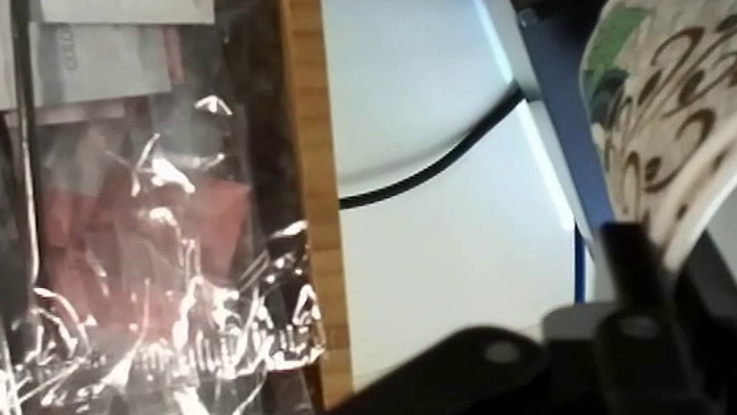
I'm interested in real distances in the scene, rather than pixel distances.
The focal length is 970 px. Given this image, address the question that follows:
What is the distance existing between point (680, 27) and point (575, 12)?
7.1 centimetres

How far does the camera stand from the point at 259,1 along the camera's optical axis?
250mm

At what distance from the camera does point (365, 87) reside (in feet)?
2.235

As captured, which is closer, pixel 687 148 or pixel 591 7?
pixel 687 148

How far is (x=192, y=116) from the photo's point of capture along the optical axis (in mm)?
247

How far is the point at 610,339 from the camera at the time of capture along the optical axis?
12.3 centimetres

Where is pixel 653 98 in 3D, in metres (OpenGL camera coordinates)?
(0.055, 0.021, -0.182)

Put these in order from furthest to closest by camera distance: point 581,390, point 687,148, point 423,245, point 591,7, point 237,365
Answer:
1. point 423,245
2. point 591,7
3. point 237,365
4. point 687,148
5. point 581,390

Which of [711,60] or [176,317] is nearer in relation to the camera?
[711,60]

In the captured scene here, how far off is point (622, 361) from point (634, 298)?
0.023 metres

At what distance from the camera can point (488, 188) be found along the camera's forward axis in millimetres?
758

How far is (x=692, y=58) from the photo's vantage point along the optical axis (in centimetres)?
17.8

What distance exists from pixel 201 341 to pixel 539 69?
4.81 inches

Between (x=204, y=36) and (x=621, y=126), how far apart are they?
0.111 metres

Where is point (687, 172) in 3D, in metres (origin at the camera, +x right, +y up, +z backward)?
(0.052, 0.006, -0.154)

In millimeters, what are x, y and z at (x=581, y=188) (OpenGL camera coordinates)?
(69, 6, -305)

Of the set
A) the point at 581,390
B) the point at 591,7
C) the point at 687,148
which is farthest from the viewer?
the point at 591,7

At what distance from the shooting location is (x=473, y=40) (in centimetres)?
66.6

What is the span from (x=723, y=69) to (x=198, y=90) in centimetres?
13.3

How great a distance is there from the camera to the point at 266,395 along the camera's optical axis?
23.2 centimetres

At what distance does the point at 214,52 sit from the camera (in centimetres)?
24.9

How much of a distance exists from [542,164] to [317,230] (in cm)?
53.5
